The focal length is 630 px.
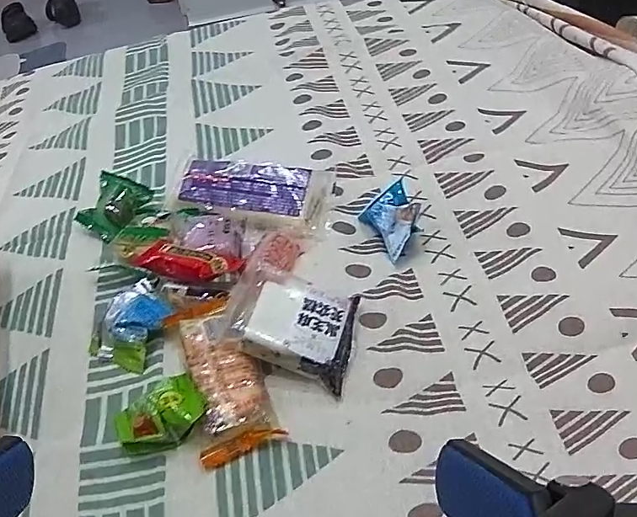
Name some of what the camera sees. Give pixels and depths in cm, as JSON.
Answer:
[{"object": "green wrapped candy", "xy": [160, 413], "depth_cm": 33.3}, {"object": "blue candy", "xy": [393, 215], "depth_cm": 43.3}, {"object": "white-and-black pack", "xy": [299, 333], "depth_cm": 36.0}, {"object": "purple flat pack", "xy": [248, 185], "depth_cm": 47.4}, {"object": "orange cracker pack", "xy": [228, 388], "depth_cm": 34.6}]

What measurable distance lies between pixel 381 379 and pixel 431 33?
439mm

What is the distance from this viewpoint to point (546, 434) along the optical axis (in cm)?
31.8

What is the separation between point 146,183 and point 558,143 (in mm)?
359

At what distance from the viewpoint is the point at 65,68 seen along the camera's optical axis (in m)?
0.73

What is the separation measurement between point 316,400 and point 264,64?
42.1 cm

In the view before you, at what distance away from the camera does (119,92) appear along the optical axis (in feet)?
2.18

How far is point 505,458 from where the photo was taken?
308mm

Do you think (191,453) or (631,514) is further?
(191,453)

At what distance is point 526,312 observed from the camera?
1.256 ft

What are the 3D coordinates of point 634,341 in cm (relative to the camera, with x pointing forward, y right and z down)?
(35.2, 19.7, 4.8)

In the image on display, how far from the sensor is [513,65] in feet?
1.92

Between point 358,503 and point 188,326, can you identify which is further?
point 188,326

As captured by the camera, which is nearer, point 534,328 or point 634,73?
point 534,328

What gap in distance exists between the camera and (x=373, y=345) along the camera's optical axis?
38.2cm

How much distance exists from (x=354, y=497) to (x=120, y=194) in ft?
0.99

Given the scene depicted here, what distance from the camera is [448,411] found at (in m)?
0.34

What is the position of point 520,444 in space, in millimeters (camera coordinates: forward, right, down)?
(314, 110, 97)
